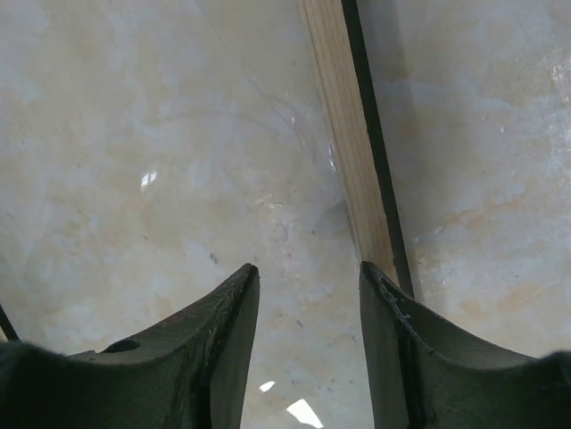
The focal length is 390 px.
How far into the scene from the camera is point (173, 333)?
0.083m

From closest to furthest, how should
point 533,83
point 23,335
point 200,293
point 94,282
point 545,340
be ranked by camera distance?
point 533,83
point 545,340
point 200,293
point 94,282
point 23,335

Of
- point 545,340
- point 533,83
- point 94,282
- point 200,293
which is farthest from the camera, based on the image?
point 94,282

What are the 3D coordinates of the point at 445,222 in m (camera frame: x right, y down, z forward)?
(0.064, 0.003, 0.150)

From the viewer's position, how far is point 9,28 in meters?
0.210

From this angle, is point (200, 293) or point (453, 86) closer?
point (453, 86)

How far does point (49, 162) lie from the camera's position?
233 millimetres

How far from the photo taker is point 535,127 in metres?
0.125

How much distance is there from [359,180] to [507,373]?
120mm

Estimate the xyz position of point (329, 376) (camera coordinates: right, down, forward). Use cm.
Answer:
(2.4, 8.6, 20.3)

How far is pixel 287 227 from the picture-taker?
7.15 inches

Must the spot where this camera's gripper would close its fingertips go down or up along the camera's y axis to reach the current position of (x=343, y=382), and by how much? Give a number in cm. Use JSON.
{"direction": "down", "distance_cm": 6.7}

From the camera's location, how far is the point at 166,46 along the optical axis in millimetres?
175

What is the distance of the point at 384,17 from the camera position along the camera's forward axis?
0.440 ft

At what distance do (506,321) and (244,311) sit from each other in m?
0.112

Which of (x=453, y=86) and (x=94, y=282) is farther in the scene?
(x=94, y=282)

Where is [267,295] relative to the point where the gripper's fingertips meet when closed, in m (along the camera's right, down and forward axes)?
(-0.018, 0.020, 0.053)

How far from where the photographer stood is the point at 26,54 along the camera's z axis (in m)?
0.211

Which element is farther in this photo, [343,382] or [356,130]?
[343,382]

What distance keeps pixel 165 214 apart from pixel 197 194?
2.6 centimetres

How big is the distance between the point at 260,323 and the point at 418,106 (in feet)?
0.448

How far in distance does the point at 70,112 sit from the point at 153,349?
0.607 feet

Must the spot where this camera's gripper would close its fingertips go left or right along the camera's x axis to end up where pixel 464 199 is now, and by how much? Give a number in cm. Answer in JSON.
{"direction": "right", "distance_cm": 6.0}

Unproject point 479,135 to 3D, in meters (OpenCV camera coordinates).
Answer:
(0.070, -0.029, 0.134)

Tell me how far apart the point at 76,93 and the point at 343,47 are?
0.144m

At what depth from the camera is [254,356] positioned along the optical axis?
22.1 cm

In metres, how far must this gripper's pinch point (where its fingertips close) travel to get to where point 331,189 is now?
0.038
